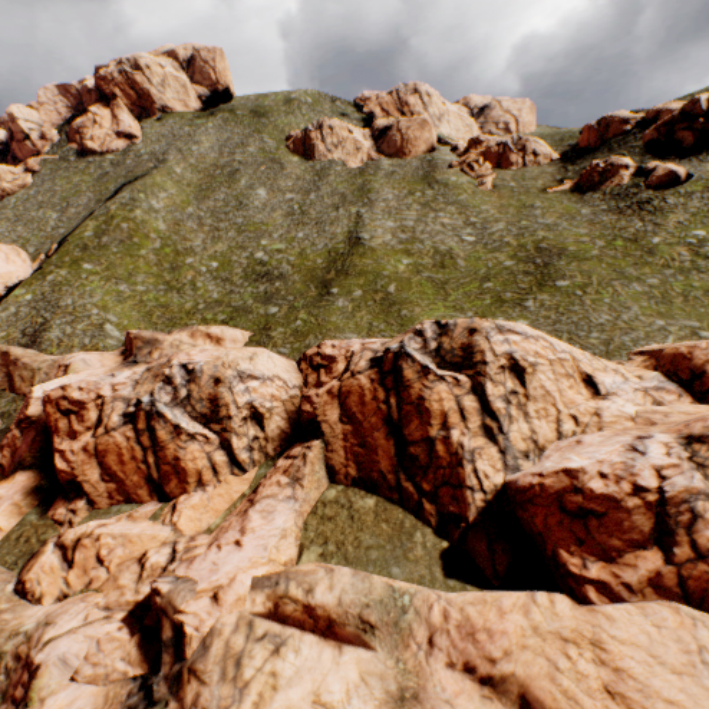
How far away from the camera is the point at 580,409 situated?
86.8ft

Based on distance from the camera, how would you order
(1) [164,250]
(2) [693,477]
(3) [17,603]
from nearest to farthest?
(2) [693,477], (3) [17,603], (1) [164,250]

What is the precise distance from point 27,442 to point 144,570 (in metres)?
15.4

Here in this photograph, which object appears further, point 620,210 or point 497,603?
point 620,210

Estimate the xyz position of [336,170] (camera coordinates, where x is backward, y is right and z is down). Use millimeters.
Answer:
(-74870, -3187, -28651)

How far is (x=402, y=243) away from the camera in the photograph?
54213mm

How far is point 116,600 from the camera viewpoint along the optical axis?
828 inches

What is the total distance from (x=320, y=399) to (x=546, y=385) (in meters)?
13.1

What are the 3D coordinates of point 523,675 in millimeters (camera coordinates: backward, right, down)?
(-15600, 5802, 11151)

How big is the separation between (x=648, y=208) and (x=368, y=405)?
42.2 m

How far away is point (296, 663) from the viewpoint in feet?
54.5

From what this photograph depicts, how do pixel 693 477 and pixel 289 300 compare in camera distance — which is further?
pixel 289 300

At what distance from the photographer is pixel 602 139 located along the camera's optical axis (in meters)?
69.4

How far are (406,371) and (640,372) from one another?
47.9ft

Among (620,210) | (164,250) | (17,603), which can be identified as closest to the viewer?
(17,603)

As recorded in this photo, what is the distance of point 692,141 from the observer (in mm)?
57489

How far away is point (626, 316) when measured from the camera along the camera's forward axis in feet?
121

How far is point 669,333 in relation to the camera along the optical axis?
3470 centimetres

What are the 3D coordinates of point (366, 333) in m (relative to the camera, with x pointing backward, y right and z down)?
(-41.06, 0.91, -1.69)

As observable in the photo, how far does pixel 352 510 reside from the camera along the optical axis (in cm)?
2469

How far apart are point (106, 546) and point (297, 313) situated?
27.4 m

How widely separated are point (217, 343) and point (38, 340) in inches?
720

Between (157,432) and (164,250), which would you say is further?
(164,250)
